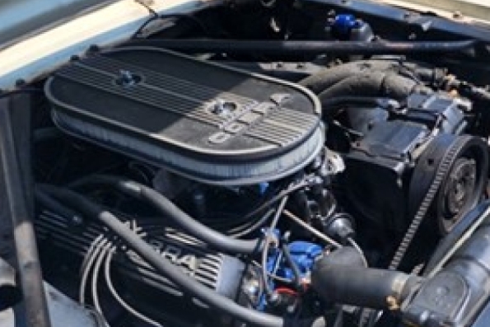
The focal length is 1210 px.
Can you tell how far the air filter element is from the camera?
181 cm
